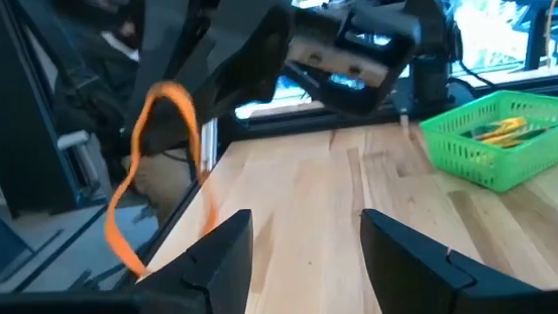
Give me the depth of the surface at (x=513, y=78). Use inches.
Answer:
23.0 inches
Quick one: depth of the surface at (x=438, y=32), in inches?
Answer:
18.6 inches
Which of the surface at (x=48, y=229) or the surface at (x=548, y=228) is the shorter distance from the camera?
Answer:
the surface at (x=548, y=228)
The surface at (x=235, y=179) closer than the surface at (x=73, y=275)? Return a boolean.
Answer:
true
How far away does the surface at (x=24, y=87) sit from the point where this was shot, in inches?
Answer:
84.9 inches
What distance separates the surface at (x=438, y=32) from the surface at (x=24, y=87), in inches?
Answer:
100.7 inches
